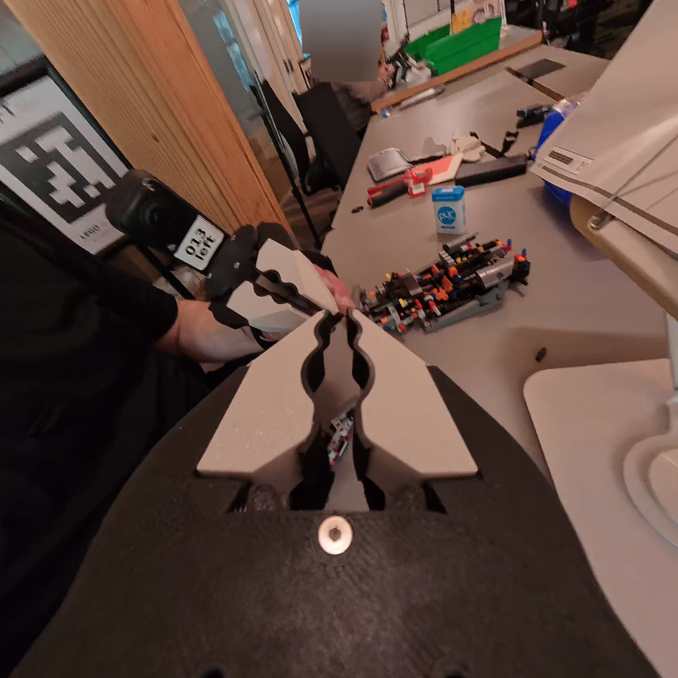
Between point (x=36, y=40) and point (x=248, y=461), the one closer to the camera is point (x=248, y=461).
Point (x=153, y=308) appears at a camera distance of 396 millimetres.
The depth of point (x=471, y=109) exceeds that of point (x=140, y=62) by 521 millimetres.
Of point (x=256, y=211) and point (x=71, y=339), the one farther from the camera is point (x=256, y=211).
Going straight from point (x=248, y=461) to point (x=140, y=62) covers 654 millimetres.
Point (x=71, y=339) and point (x=256, y=211) are 486 millimetres apart.
Point (x=471, y=109) and point (x=153, y=308) sit about 1162 millimetres from each other.
